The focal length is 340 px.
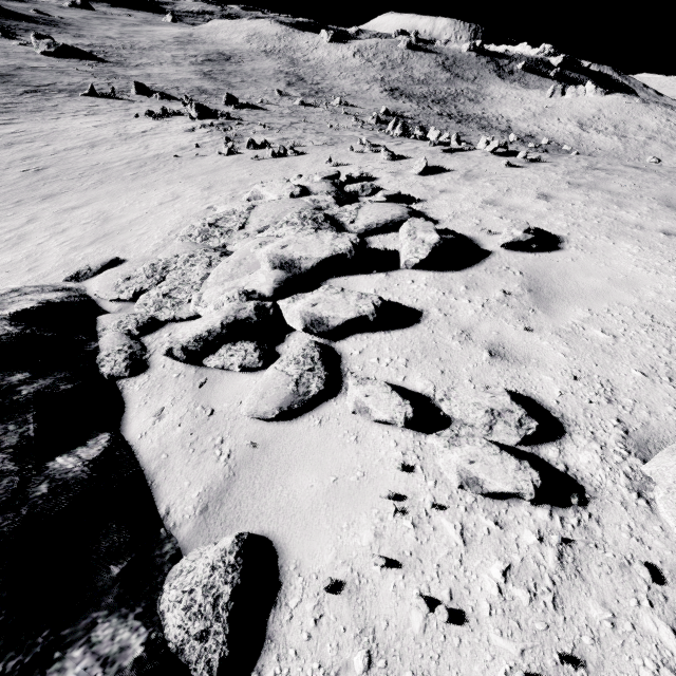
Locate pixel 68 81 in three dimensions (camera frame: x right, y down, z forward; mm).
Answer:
(-32212, -30573, 40344)

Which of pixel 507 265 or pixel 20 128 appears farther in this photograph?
pixel 20 128

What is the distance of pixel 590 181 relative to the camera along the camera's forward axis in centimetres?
738

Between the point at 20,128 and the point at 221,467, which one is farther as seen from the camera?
the point at 20,128

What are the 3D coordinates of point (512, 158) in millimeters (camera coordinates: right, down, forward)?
(5265, -5392, 10180)

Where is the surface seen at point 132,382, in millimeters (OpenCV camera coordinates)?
(-2453, 536, 4035)

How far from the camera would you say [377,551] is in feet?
7.27

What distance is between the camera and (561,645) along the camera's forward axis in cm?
174

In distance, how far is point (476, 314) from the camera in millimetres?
3891

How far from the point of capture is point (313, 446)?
2916mm

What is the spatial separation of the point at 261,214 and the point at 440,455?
603 centimetres

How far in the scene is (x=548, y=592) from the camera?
1.91 meters

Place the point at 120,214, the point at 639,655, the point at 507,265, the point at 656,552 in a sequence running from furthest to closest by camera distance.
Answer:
the point at 120,214 > the point at 507,265 > the point at 656,552 > the point at 639,655

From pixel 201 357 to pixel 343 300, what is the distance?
6.03 feet

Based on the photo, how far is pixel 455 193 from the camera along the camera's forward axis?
7.64 metres

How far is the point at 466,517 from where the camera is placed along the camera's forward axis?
228 centimetres

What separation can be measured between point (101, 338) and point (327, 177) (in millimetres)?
6493

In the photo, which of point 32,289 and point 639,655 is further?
point 32,289

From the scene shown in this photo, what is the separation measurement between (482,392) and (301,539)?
179cm

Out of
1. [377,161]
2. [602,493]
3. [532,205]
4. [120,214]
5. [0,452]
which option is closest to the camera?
[602,493]

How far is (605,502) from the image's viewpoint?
219 cm

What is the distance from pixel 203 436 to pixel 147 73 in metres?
70.1

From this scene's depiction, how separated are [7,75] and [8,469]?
59356 mm
